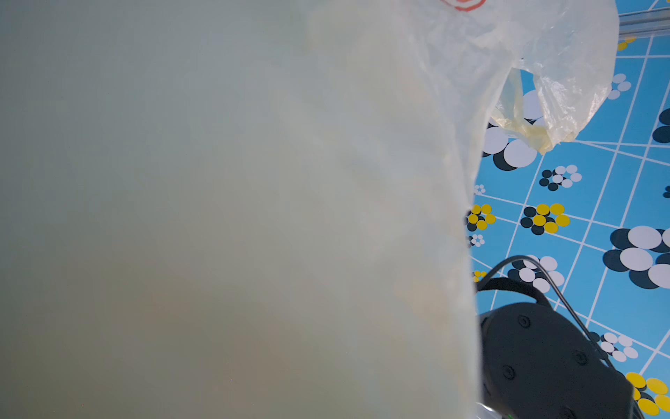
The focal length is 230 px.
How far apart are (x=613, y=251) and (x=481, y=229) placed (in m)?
0.272

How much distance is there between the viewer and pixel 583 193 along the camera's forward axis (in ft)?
1.913

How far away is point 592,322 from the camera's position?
56.2cm

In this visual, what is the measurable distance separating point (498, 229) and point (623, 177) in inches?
10.96

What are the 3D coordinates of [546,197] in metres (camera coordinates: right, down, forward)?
(0.528, 0.006, 0.625)

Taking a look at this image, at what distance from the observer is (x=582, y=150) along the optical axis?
0.589 metres

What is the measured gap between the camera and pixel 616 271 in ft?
1.770

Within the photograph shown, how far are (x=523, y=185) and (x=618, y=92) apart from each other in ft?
0.902

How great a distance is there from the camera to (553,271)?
0.609 m

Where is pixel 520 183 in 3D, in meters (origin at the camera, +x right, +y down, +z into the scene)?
(0.484, -0.033, 0.664)

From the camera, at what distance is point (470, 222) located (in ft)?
2.421

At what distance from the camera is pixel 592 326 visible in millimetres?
562

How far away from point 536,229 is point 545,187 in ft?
0.350

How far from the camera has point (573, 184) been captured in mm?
596

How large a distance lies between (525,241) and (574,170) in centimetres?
20.4

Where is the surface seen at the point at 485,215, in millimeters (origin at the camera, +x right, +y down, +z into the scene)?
(415, 56, 715)

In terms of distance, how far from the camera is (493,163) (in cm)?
70.5

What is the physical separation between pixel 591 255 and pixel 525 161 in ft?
0.850
